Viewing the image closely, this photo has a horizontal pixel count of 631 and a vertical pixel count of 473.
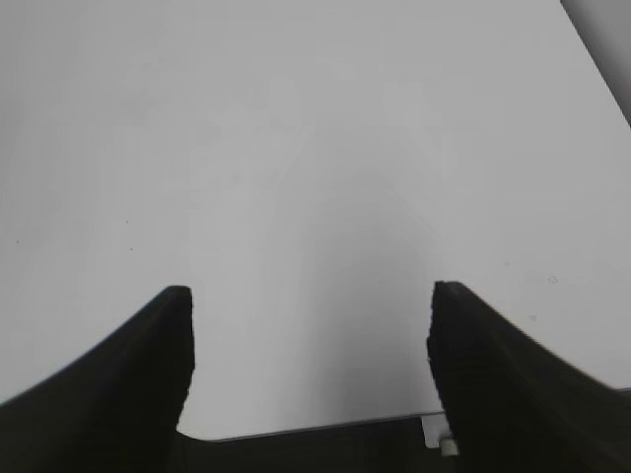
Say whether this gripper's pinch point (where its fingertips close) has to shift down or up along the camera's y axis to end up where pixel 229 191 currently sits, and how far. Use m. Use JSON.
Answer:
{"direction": "up", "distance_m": 0.050}

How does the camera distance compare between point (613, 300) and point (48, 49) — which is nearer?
point (613, 300)

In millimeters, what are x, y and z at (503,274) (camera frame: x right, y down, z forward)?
(148, 45, 388)

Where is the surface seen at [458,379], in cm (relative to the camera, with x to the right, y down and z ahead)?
(3.0, 3.4, 10.2)

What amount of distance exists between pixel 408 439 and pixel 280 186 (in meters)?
0.231

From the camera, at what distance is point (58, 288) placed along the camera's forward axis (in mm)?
409

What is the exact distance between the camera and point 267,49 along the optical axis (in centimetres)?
52.3

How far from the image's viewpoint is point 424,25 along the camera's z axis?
1.720ft

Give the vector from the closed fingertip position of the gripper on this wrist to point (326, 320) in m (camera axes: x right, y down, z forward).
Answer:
(0.008, 0.055, 0.259)

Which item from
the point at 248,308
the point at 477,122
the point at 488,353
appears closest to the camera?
the point at 488,353

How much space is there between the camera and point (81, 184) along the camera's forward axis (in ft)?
1.497

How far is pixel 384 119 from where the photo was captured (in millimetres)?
468

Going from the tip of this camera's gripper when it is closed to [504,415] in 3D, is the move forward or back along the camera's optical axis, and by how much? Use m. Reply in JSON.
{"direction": "back", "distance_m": 0.040}

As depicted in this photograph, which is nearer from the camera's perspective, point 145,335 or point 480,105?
point 145,335

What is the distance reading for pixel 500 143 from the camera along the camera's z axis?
44.6cm

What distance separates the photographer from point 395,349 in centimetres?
36.7

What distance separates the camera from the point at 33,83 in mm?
523

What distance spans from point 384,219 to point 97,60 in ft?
1.191

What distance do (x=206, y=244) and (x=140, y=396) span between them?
0.336 meters

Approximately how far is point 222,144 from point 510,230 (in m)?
0.272

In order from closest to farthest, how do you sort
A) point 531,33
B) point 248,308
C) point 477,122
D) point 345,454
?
point 345,454 → point 248,308 → point 477,122 → point 531,33

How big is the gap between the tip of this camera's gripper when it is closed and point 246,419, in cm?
26.6

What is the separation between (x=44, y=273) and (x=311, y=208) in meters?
0.234

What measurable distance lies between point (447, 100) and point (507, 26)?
121mm

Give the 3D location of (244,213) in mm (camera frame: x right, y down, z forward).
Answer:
(-66, -5, 430)

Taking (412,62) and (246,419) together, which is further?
(412,62)

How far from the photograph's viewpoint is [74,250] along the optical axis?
0.424 m
